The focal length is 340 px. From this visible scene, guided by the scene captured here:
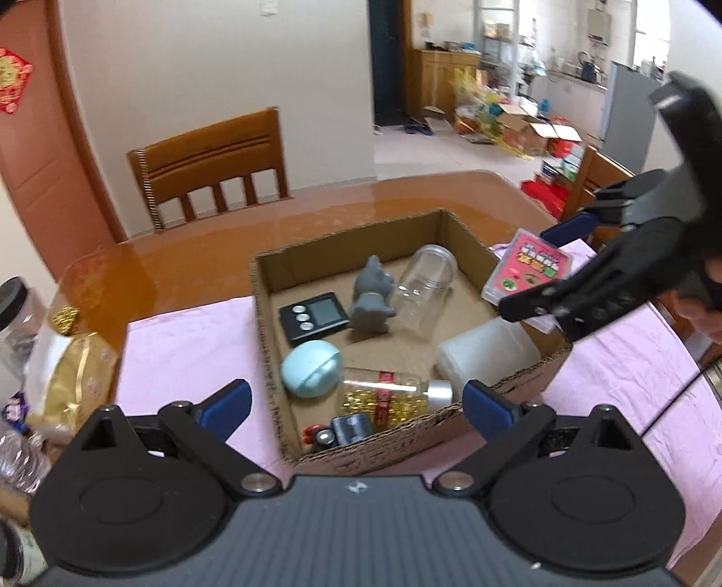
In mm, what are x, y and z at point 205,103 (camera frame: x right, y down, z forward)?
(-875, -1154, 1539)

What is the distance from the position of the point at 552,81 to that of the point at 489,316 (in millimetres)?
4955

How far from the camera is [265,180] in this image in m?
2.04

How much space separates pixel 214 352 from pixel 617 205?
41.4cm

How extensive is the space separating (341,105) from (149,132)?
1191 millimetres

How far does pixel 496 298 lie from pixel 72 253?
6.450 feet

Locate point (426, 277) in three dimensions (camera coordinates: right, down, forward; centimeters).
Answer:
(7.2, -2.7, 34.4)

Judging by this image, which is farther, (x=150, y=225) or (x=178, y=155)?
(x=150, y=225)

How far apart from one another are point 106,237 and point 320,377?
218.2 centimetres

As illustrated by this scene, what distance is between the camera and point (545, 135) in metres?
2.49

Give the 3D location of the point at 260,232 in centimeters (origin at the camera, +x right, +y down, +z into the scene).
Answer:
(-16.0, -11.7, 53.0)

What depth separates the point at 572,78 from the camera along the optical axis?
300.6 centimetres

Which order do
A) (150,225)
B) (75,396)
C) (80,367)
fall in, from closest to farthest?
(75,396)
(80,367)
(150,225)

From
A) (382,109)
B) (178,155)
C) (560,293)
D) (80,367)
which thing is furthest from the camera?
(382,109)

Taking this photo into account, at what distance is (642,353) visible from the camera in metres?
0.31

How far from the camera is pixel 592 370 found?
0.31 m

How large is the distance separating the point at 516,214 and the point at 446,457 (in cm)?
45.4

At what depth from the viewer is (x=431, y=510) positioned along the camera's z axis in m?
0.05

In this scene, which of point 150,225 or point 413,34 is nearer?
point 150,225

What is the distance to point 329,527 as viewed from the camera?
0.157 ft

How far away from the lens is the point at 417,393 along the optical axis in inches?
10.23

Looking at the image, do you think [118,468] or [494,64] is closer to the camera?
[118,468]

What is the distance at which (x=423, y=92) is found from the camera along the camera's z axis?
313.9 centimetres
